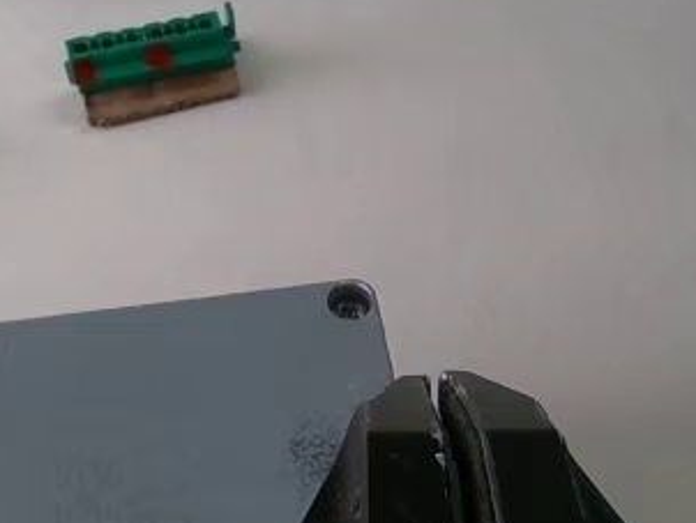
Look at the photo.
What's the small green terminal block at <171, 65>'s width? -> approximately 1.0 in
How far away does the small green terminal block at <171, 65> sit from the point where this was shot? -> approximately 10.0 in
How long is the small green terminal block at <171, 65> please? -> approximately 1.8 in
